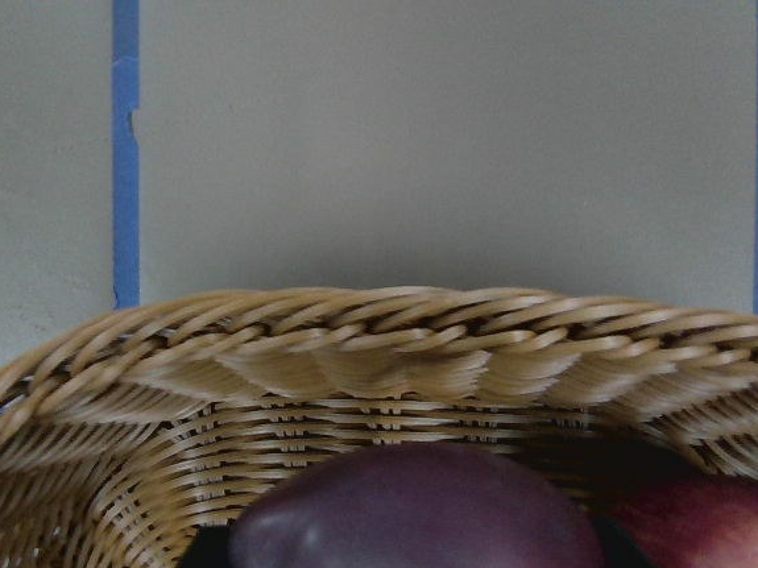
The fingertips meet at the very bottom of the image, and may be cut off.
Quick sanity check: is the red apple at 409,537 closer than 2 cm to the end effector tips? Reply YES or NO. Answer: NO
